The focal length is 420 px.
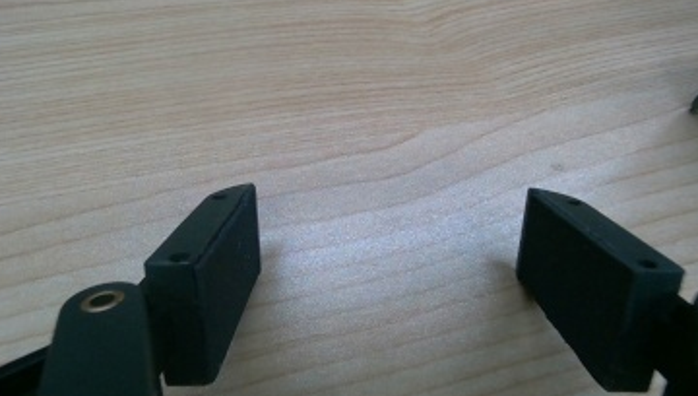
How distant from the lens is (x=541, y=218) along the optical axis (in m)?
0.084

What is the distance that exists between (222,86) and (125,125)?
32mm

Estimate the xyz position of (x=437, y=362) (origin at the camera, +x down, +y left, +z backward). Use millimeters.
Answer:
(38, -20, -97)

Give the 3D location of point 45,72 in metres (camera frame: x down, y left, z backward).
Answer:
(-0.042, 0.102, -0.139)

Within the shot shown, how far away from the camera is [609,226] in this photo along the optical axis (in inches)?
2.93

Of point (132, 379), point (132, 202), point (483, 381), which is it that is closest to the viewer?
point (132, 379)

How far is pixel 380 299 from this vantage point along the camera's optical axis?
0.341ft

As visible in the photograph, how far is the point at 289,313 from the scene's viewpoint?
0.335 ft

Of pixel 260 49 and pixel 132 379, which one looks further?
pixel 260 49

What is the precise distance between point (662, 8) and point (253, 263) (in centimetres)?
17.5

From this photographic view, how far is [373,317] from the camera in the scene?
0.334 ft

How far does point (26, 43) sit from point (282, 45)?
9.0 centimetres

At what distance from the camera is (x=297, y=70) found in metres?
0.140

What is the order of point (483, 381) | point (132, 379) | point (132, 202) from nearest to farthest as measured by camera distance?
1. point (132, 379)
2. point (483, 381)
3. point (132, 202)

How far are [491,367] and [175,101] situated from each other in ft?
0.387

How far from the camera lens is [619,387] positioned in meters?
0.067

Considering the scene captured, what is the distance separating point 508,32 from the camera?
5.89 inches

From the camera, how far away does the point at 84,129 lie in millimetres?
128

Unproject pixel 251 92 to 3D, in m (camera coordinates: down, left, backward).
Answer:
(-0.034, 0.032, -0.135)

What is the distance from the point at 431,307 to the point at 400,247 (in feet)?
0.056

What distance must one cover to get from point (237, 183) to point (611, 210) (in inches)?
4.13

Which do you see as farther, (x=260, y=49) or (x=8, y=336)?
(x=260, y=49)

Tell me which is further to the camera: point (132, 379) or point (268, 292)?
point (268, 292)
